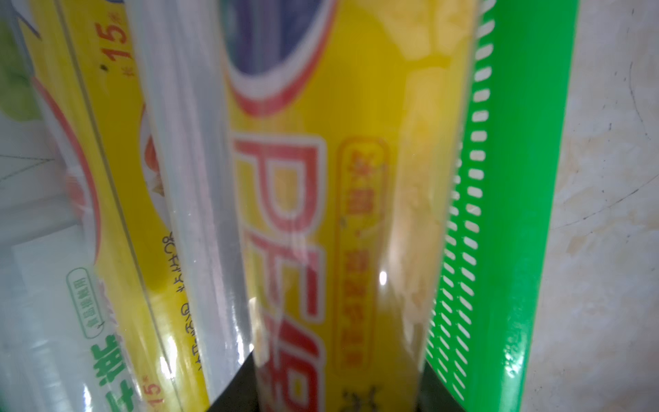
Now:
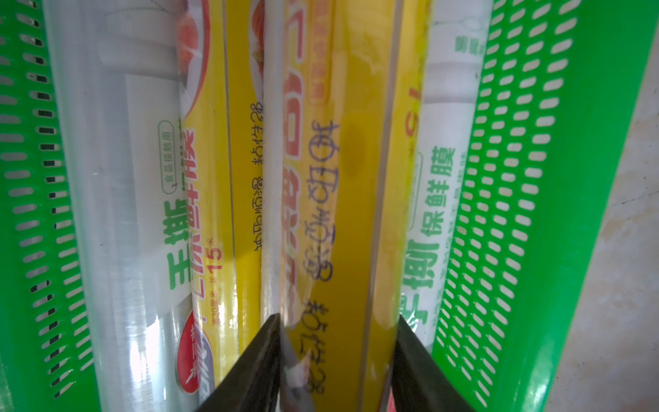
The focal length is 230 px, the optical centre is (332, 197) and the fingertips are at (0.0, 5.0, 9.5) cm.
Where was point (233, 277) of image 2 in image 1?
[176, 405]
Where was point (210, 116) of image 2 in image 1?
[116, 267]
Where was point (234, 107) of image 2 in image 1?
[141, 248]
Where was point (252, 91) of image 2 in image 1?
[162, 225]
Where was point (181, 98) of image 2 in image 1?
[85, 247]
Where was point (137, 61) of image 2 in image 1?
[27, 227]
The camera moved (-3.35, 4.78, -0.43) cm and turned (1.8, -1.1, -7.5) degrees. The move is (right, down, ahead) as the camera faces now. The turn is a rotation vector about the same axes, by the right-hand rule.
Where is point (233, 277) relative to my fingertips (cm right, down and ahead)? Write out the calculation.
Same point in image 1: (176, 405)
Lens distortion: small
With the camera's turn undone = (176, 405) rotated by (-1.8, 1.1, 7.5) degrees = (152, 393)
Shift in y = 393 - 277 = 116 px
Pixels from centre = 393 - 197 = 196 px
Depth = (focal length * move down - pixels from centre * move ahead) / shift = (230 * 4.78 - 196 * (-0.43)) / 116 = (1099.4 - (-84.28)) / 116 = 1183.68 / 116 = 10.2 cm
Right of the camera: about -4.4 cm
Down from the camera: about 3.3 cm
From the fingertips = (right, down, depth) - fingertips = (-4.4, 3.3, 10.2) - (0.0, 5.0, 9.5) = (-4.4, -1.7, 0.7) cm
Between the fingers? maybe
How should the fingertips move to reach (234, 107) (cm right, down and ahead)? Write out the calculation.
Same point in image 1: (141, 248)
Lens distortion: small
With the camera's turn undone = (141, 248) rotated by (-1.8, 1.1, 7.5) degrees = (142, 230)
Shift in y = 230 - 107 = 123 px
Pixels from centre = 230 - 197 = 33 px
Depth = (focal length * move down - pixels from centre * move ahead) / shift = (230 * 4.78 - 33 * (-0.43)) / 123 = (1099.4 - (-14.19)) / 123 = 1113.59 / 123 = 9.1 cm
Right of the camera: about -3.8 cm
Down from the camera: about -3.3 cm
From the fingertips = (right, down, depth) - fingertips = (-3.8, -3.3, 9.1) - (0.0, 5.0, 9.5) = (-3.8, -8.3, -0.4) cm
Between the fingers? no
